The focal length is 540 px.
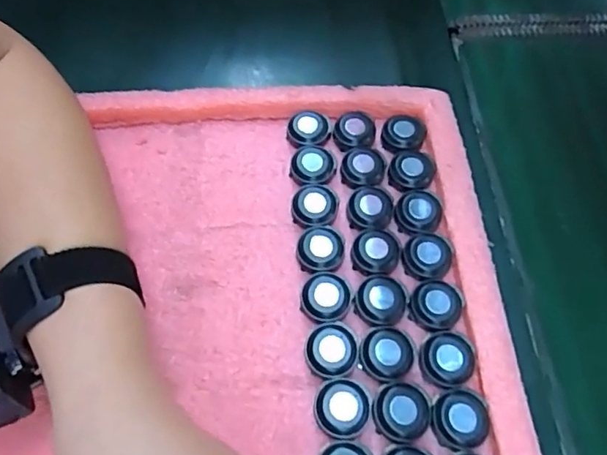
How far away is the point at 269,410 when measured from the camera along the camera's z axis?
30.6cm

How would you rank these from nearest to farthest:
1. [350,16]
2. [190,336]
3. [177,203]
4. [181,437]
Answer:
[181,437], [190,336], [177,203], [350,16]

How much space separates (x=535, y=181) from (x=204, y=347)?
0.265 metres

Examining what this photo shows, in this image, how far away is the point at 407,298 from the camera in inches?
12.87

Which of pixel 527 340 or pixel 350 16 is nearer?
pixel 527 340

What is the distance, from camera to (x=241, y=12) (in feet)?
1.637

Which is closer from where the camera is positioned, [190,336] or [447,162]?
[190,336]

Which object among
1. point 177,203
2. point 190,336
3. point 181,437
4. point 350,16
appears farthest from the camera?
point 350,16

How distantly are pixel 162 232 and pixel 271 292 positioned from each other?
81 mm

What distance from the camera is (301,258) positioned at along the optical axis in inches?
13.09

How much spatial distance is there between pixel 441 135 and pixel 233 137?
14.5cm

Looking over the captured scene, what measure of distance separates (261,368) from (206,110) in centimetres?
18.1

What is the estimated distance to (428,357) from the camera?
12.23 inches

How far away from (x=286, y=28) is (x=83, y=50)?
0.195 meters

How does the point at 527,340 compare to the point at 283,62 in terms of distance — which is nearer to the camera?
the point at 527,340

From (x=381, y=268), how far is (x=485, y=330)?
66 millimetres

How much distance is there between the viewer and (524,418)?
0.979ft

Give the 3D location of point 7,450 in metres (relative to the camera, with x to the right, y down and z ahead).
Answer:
(-0.159, 0.120, 0.295)

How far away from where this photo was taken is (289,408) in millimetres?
306

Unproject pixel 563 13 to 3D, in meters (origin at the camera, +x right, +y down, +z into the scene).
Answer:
(0.232, -0.192, 0.481)

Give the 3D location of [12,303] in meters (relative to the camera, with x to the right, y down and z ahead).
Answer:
(-0.129, 0.034, 0.238)

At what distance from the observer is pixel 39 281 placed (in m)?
0.238

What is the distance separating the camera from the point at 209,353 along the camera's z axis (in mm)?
316
